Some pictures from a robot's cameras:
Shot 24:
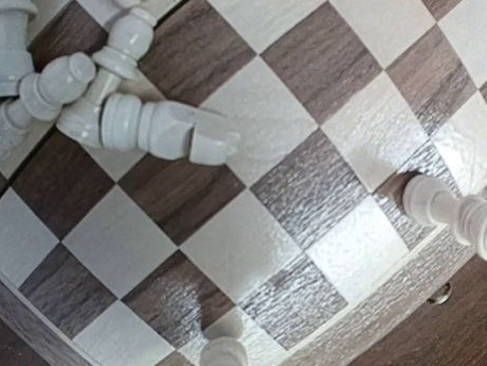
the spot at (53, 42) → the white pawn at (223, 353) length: 11.6 cm.
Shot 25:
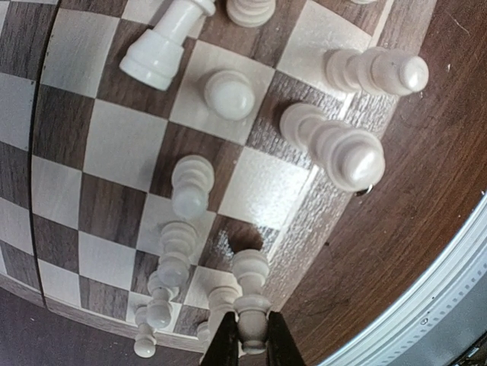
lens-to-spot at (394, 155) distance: 13.2 cm.
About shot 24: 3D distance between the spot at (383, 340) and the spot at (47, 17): 20.1 cm.
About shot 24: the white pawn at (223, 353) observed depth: 10.5 cm.
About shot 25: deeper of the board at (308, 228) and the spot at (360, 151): The board at (308, 228).
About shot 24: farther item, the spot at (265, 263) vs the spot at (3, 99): The spot at (265, 263).
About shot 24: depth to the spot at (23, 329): 11.8 cm.
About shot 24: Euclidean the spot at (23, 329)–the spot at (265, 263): 10.2 cm.
